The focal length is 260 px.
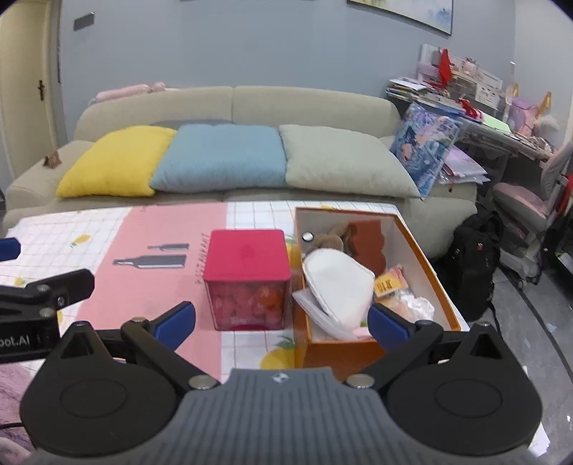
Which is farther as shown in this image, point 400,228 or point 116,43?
point 116,43

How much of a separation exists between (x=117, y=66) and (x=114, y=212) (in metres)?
1.21

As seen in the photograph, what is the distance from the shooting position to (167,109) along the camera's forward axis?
121.2 cm

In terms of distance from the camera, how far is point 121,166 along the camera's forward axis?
718 mm

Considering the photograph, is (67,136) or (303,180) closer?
(303,180)

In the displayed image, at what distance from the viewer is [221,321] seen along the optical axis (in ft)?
1.29

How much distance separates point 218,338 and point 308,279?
17.9 cm

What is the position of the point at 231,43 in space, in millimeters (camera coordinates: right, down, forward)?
(-290, -1122, 1189)

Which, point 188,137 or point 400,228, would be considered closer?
point 400,228

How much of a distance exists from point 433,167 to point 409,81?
0.85 m

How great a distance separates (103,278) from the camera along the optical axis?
1.532 ft

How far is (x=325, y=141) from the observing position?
0.88 metres

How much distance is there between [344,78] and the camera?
137.4cm

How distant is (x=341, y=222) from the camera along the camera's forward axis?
518 mm

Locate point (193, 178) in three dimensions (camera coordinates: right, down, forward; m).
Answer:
(-0.262, -0.185, 0.738)

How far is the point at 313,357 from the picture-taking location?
0.29 meters

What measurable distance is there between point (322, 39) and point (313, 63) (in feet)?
0.54

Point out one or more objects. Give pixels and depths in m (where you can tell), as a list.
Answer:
- black backpack (473, 264): 0.804 m
- orange box (426, 264): 0.396 m
- brown plush toy (328, 240): 0.439 m
- pink-lidded clear cube (247, 275)
